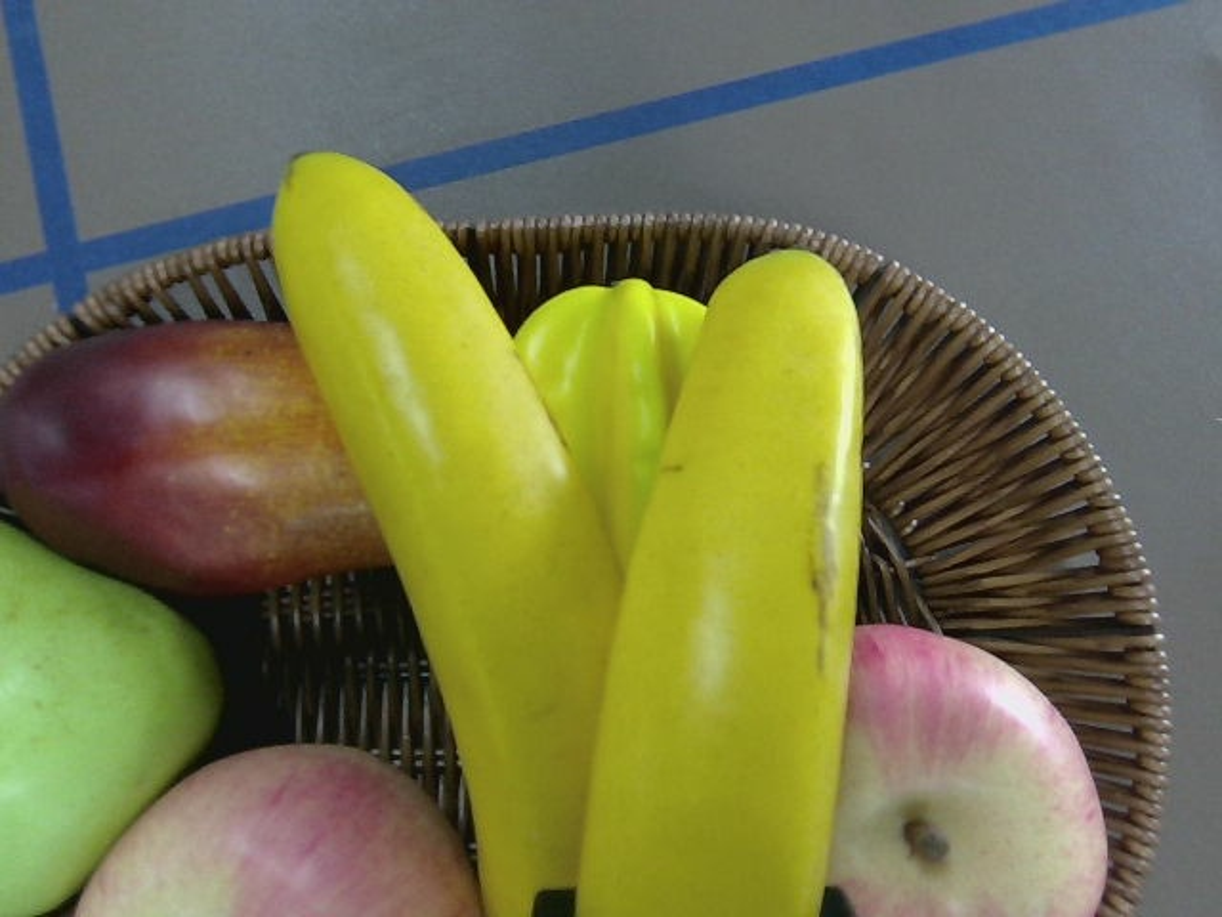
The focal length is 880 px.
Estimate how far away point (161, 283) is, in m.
0.230
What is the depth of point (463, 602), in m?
0.145
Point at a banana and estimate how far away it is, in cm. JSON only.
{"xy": [715, 778], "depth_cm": 10.7}
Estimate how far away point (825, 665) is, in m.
0.113
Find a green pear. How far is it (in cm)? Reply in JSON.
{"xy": [107, 677], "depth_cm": 18.6}
